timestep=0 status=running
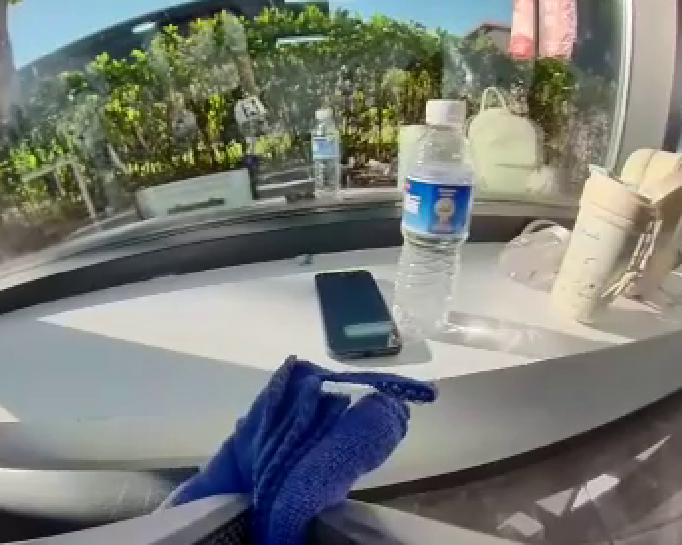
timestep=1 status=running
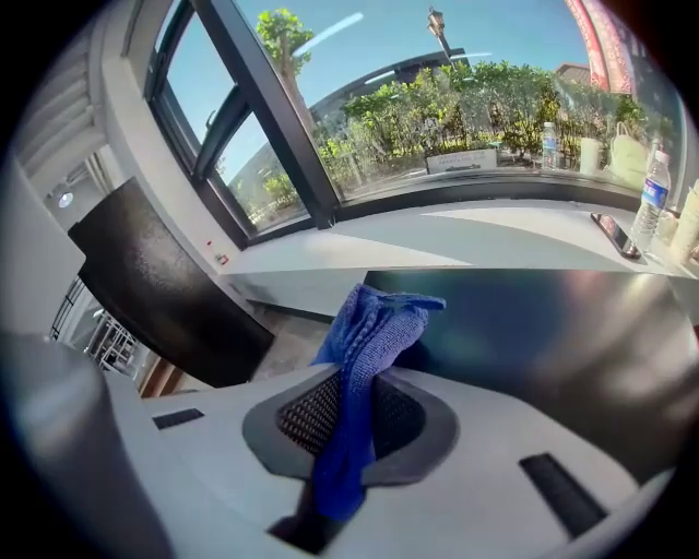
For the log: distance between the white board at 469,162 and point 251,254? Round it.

46 inches.

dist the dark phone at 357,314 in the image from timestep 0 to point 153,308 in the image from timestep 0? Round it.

12 inches.

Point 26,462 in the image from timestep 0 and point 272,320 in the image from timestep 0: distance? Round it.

16 inches.

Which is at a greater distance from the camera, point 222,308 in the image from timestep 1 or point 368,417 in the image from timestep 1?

Point 222,308 in the image from timestep 1.

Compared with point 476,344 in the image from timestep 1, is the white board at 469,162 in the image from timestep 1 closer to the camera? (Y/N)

N.

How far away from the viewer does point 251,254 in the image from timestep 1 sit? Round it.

37 inches.

